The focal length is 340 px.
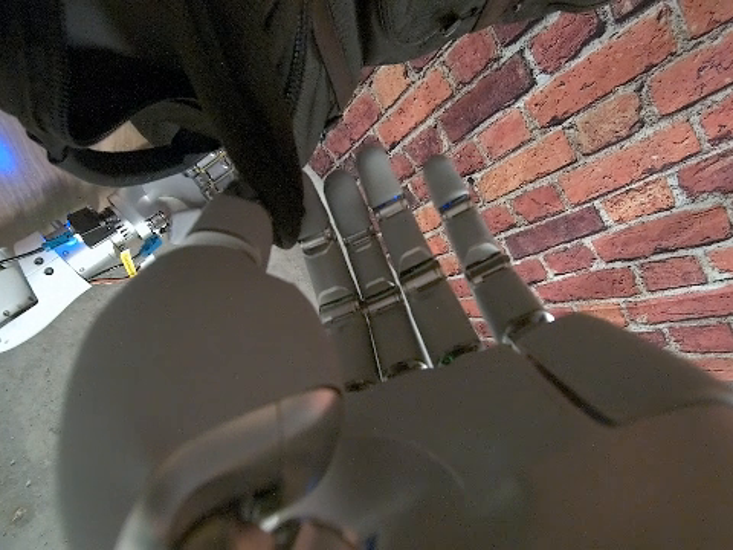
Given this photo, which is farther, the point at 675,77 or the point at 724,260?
the point at 724,260

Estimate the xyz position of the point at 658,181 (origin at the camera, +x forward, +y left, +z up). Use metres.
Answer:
(0.557, -0.465, 0.137)

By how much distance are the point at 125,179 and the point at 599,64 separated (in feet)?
2.057

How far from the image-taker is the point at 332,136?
2.917 ft

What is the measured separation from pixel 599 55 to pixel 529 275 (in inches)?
16.06

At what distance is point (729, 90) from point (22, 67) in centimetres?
69.9

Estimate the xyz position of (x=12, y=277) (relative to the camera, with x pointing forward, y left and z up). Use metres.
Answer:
(0.343, 0.366, -0.002)

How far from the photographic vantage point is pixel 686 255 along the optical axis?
58.6 centimetres

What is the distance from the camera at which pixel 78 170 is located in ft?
0.664

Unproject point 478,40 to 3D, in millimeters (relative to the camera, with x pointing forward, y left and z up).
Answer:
(593, -190, 366)

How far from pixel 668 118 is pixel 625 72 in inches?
3.40

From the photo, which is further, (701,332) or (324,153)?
(324,153)

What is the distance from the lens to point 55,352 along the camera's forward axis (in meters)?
0.609

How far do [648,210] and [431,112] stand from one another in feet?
1.373

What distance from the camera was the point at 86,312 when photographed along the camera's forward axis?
0.644m

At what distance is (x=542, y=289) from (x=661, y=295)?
0.206 m

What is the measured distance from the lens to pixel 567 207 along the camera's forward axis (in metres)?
0.655

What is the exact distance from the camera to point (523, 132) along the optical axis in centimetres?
62.9

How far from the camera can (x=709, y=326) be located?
0.616 meters

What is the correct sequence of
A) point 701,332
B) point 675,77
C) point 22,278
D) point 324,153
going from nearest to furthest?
point 22,278, point 675,77, point 701,332, point 324,153

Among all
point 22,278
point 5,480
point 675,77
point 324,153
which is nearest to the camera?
point 22,278

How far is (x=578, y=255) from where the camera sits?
2.301ft

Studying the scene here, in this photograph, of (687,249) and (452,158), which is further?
(452,158)
